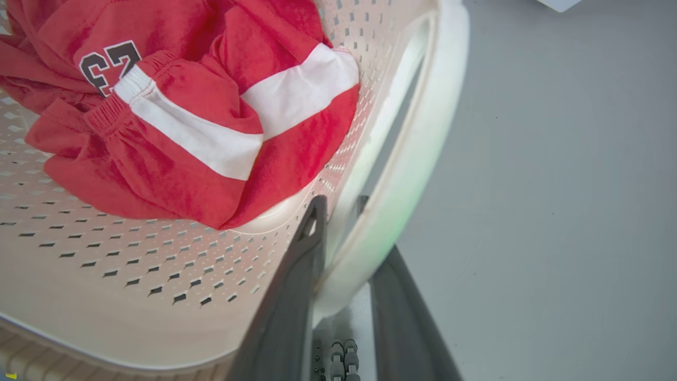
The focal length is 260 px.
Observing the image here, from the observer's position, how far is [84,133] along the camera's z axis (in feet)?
0.586

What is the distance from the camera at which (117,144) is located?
169 millimetres

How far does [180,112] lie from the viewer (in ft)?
0.544

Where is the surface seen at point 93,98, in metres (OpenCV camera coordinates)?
(-0.180, -0.066, 0.187)

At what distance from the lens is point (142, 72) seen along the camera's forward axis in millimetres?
161

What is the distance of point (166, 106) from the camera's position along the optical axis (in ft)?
0.539

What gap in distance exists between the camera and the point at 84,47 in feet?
0.550

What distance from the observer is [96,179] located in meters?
0.177

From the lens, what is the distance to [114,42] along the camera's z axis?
167 mm

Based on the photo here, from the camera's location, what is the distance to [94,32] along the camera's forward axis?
167 millimetres
